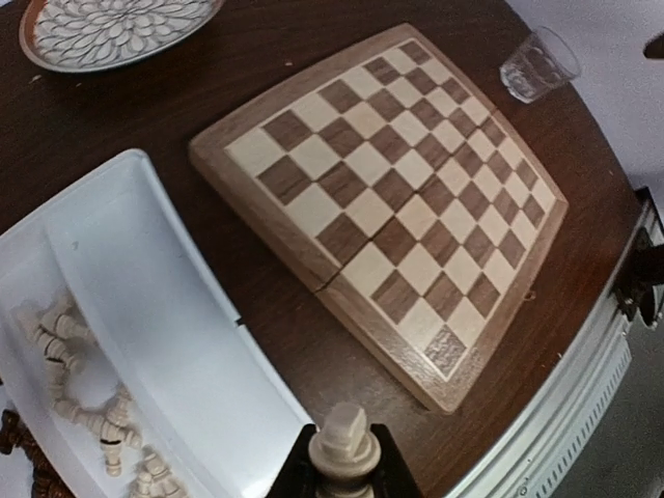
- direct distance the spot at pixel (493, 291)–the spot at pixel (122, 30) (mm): 421
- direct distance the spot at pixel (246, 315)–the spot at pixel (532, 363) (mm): 284
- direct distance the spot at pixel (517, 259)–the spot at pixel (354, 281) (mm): 168
